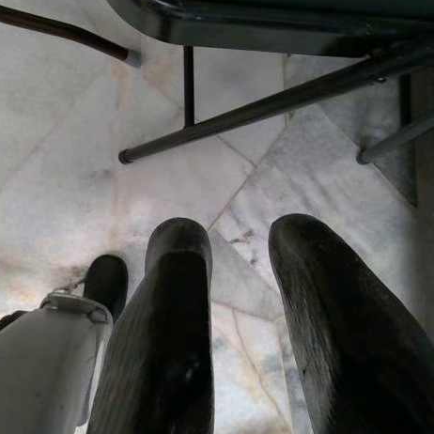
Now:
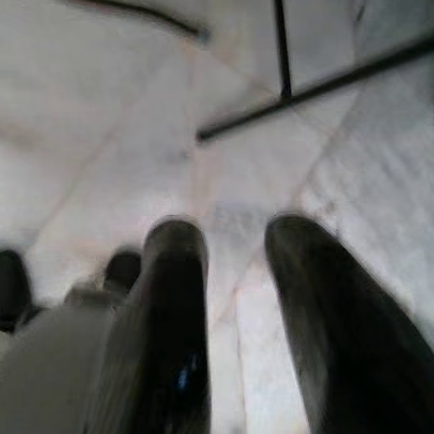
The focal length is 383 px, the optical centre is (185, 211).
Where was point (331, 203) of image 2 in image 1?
[250, 232]
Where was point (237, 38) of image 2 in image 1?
[169, 64]
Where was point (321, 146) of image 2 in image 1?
[244, 174]
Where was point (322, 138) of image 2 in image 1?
[246, 167]
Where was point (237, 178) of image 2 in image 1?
[158, 200]
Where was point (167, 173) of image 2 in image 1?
[90, 189]
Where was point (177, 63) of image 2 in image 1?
[108, 83]
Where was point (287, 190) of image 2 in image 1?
[208, 214]
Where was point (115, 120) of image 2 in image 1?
[42, 134]
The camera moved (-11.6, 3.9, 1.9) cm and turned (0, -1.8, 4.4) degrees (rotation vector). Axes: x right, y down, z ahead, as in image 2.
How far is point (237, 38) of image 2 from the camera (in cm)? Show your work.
Match in image 1: (169, 64)
Lens distortion: small
Corrected for the turn = (169, 64) rotated by (0, 1.8, -4.4) degrees = (170, 65)
Shift in x = 170 - 237 = -67 px
Pixels from centre = 170 - 185 = -15 px
Depth = (focal length * move right - pixels from centre * move ahead) / shift = (383 * (-11.6) - (-15) * 1.9) / (-67) = (-4442.8 - (-28.5)) / (-67) = -4414.3 / (-67) = 65.9 cm
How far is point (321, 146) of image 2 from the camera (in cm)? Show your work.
Match in image 1: (244, 174)
Lens distortion: small
Corrected for the turn = (244, 174) rotated by (0, 1.8, -4.4) degrees = (253, 169)
Shift in x = 253 - 321 = -68 px
Pixels from centre = 253 - 185 = 68 px
Depth = (focal length * move right - pixels from centre * move ahead) / shift = (383 * (-11.6) - 68 * 1.9) / (-68) = (-4442.8 - 129.2) / (-68) = -4572 / (-68) = 67.2 cm
